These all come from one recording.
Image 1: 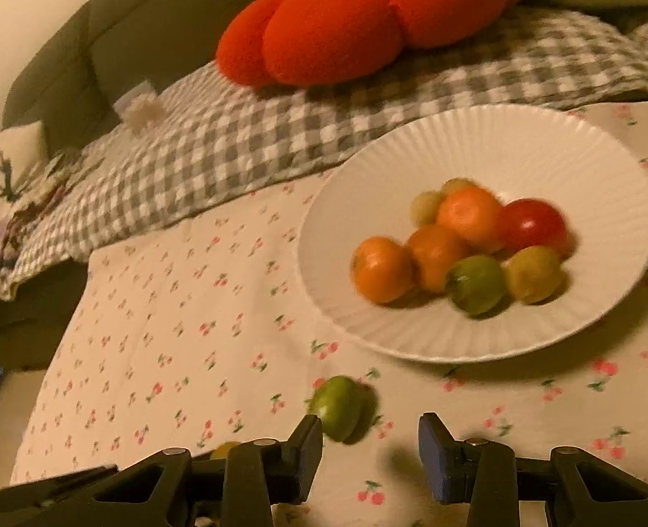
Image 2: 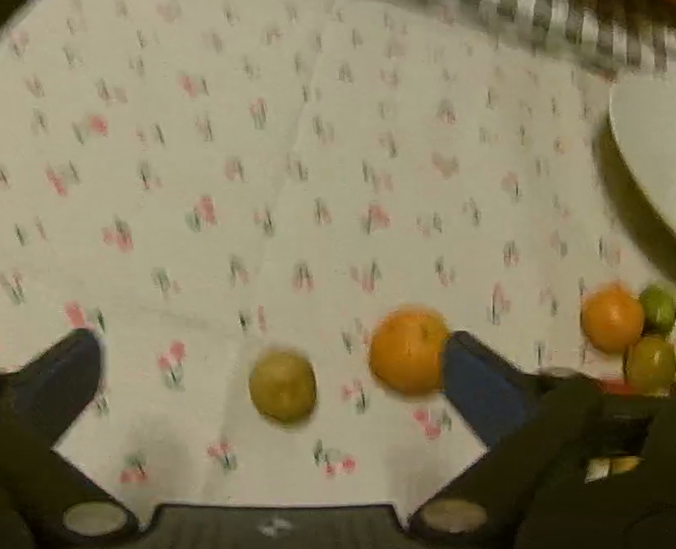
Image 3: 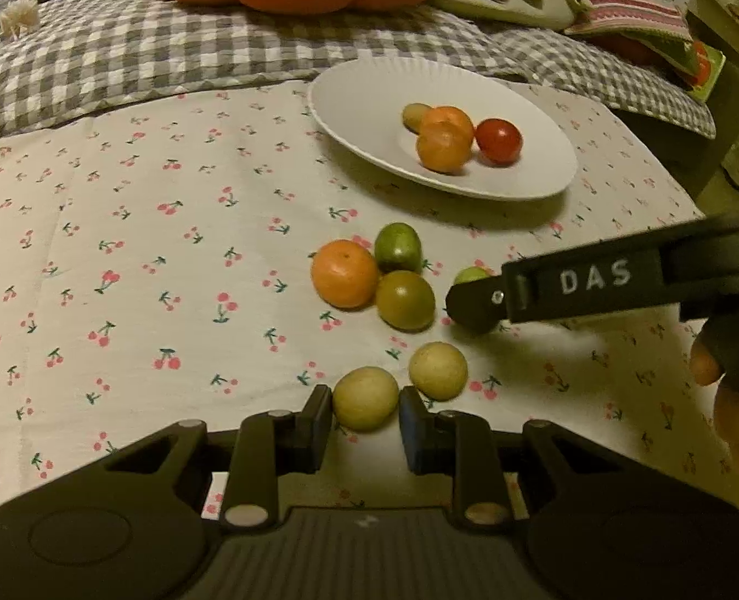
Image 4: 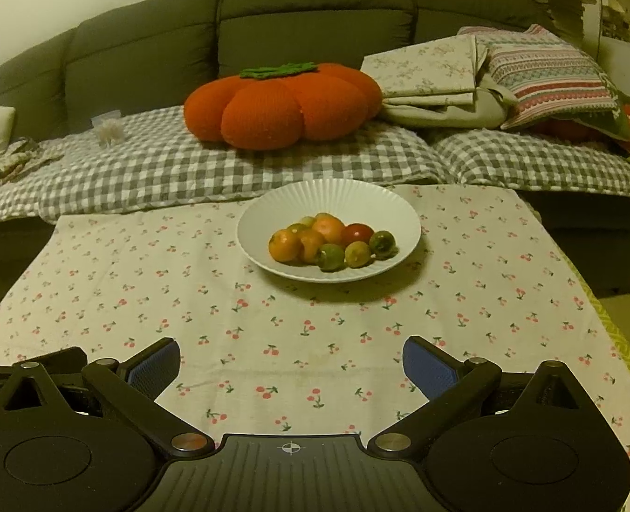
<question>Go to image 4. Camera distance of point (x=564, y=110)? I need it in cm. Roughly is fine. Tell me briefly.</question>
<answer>Somewhere near 51 cm.</answer>
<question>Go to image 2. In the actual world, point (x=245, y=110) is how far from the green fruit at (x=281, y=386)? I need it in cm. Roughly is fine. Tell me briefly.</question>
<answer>Around 16 cm.</answer>
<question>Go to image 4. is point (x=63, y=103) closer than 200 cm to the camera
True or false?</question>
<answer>True</answer>
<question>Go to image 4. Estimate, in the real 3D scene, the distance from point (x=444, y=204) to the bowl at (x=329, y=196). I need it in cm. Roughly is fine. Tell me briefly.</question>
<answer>They're about 17 cm apart.</answer>
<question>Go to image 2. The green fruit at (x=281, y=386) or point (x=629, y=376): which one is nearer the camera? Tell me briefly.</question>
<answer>That's the green fruit at (x=281, y=386).</answer>
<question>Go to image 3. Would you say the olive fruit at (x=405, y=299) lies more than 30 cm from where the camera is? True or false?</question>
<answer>False</answer>
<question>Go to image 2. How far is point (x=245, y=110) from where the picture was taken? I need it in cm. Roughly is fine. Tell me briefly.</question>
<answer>Around 32 cm.</answer>
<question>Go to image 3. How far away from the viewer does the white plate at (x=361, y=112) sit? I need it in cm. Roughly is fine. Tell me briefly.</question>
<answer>Close to 30 cm.</answer>
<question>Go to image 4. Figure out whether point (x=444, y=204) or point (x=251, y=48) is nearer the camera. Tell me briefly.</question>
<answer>Point (x=444, y=204) is the nearer one.</answer>
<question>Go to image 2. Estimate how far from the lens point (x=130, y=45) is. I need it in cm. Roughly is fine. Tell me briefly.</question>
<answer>Roughly 32 cm from the viewpoint.</answer>
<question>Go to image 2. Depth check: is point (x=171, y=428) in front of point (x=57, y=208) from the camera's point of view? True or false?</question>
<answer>True</answer>
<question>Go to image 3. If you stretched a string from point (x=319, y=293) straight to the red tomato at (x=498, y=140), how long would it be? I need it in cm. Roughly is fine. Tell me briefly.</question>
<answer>About 18 cm.</answer>
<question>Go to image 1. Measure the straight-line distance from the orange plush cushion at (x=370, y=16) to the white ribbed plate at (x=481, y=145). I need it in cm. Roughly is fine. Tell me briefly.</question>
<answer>15 cm</answer>
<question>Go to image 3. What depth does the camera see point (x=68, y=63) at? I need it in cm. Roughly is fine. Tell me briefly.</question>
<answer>Looks like 26 cm.</answer>
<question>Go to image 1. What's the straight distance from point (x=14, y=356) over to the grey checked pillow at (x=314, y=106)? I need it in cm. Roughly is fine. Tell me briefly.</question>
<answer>I'd say 130 cm.</answer>
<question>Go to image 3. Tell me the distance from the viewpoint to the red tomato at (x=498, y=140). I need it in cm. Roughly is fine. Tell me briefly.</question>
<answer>It's about 28 cm away.</answer>
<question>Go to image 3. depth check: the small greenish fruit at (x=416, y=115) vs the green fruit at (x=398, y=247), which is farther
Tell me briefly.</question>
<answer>Farther: the small greenish fruit</answer>
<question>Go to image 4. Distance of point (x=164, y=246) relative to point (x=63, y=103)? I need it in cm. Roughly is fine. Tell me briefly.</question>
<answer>They're about 97 cm apart.</answer>
